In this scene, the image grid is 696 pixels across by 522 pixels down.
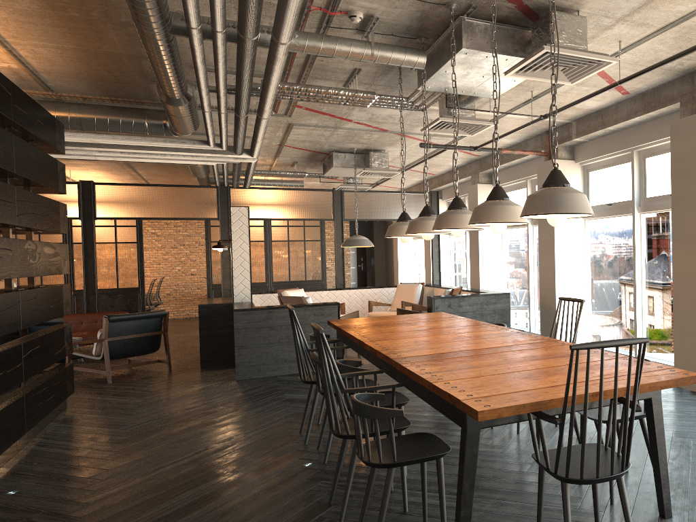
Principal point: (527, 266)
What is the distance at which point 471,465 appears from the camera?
2390 millimetres

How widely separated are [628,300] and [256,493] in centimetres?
496

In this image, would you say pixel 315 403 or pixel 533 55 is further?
pixel 315 403

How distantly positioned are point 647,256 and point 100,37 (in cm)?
562

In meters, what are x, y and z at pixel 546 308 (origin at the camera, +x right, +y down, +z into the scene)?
(0.28, 0.59, 8.04)

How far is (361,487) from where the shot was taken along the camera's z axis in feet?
11.1

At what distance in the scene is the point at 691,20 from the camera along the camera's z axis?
13.9 ft

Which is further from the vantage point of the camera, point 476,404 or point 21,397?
point 21,397

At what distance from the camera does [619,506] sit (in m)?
3.07

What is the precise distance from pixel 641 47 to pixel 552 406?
11.7 feet

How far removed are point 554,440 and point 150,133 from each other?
534 centimetres

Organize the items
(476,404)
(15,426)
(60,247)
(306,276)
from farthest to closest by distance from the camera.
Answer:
(306,276) > (60,247) > (15,426) > (476,404)

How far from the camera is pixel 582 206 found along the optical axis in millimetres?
2604

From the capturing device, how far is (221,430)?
4.62 meters

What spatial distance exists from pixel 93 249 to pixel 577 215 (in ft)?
32.1

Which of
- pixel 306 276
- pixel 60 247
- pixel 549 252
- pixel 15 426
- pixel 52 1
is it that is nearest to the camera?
pixel 52 1

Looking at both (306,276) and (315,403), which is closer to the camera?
(315,403)

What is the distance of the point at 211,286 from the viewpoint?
10966mm

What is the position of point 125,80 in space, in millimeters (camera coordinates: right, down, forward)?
(-3777, -1747, 5305)

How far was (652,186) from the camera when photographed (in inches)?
268

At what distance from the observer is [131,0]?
305 centimetres

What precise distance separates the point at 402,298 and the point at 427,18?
262 inches

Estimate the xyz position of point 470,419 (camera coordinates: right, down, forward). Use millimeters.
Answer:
(-237, 642, 2384)
